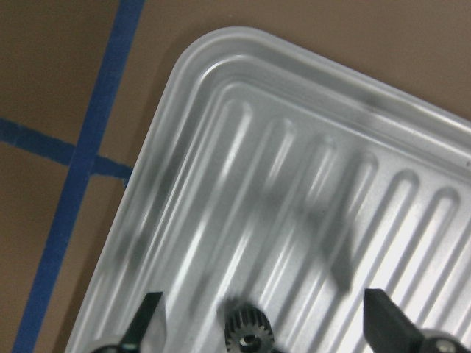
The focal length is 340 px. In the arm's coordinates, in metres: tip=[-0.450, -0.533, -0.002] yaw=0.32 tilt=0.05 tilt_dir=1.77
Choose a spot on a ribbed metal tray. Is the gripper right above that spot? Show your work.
Ribbed metal tray: pixel (294, 169)
Where the gripper would land: (262, 299)
Offset right in the picture ≈ 0.015 m
Offset up in the picture ≈ 0.060 m
Picture right, in the arm's axes = (cos(yaw), sin(yaw)) = (cos(0.32), sin(0.32)) = (0.949, 0.315)
Picture up, in the arm's axes = (-sin(yaw), cos(yaw)) = (-0.315, 0.949)
Move = offset right × picture right + offset up × picture up = 0.015 × (0.949, 0.315) + 0.060 × (-0.315, 0.949) = (-0.005, 0.062) m
New position = tip + move = (-0.450, -0.533) + (-0.005, 0.062) = (-0.455, -0.471) m
Distance to move = √((-0.005)² + 0.062²) = 0.062 m
Lined up (within 0.02 m)? 0.062 ≥ 0.02, so no
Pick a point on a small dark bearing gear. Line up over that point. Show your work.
Small dark bearing gear: pixel (246, 335)
Where the gripper would land: (262, 299)
Offset right in the picture ≈ -0.009 m
Offset up in the picture ≈ -0.012 m
Picture right, in the arm's axes = (cos(yaw), sin(yaw)) = (cos(0.32), sin(0.32)) = (0.949, 0.315)
Picture up, in the arm's axes = (-sin(yaw), cos(yaw)) = (-0.315, 0.949)
Move = offset right × picture right + offset up × picture up = -0.009 × (0.949, 0.315) + (-0.012) × (-0.315, 0.949) = (-0.005, -0.014) m
New position = tip + move = (-0.450, -0.533) + (-0.005, -0.014) = (-0.455, -0.547) m
Distance to move = √((-0.005)² + (-0.014)²) = 0.015 m
Already lined up (within 0.02 m)? 0.015 < 0.02, so yes
